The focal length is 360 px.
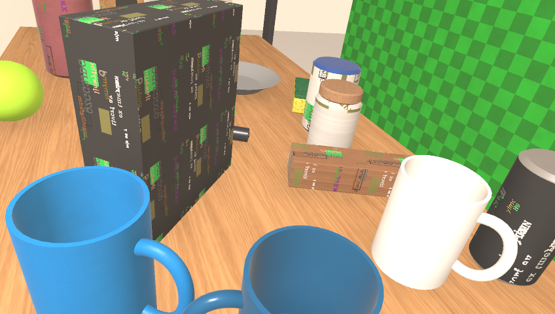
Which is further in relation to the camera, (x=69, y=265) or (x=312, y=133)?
(x=312, y=133)

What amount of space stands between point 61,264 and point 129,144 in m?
0.11

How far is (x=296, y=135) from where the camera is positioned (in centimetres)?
56.8

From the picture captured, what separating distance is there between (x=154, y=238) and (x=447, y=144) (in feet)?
2.56

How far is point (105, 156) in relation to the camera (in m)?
0.29

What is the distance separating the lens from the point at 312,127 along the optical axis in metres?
0.51

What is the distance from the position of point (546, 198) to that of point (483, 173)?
557mm

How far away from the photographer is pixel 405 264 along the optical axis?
326 millimetres

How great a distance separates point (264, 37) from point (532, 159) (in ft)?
8.74

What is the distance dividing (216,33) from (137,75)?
11.4 cm

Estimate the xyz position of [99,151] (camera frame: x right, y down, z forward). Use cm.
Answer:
(-14.1, -0.4, 28.7)

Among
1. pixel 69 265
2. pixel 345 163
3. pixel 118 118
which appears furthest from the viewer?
pixel 345 163

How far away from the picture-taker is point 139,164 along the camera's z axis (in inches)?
10.99

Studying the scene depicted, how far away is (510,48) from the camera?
727 millimetres

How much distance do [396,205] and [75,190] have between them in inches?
10.03

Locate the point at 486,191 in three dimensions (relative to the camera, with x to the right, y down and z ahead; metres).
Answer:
(0.178, 0.029, 0.308)

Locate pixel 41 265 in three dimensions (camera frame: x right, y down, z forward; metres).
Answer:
(-0.124, 0.057, 0.191)

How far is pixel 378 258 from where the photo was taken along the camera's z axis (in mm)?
350

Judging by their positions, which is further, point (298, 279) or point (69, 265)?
point (298, 279)

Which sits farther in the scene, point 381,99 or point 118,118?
point 381,99

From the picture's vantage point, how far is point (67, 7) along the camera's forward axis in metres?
0.58

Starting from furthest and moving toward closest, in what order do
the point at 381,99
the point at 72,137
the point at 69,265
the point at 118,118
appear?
the point at 381,99 → the point at 72,137 → the point at 118,118 → the point at 69,265

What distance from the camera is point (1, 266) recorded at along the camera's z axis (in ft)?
0.97
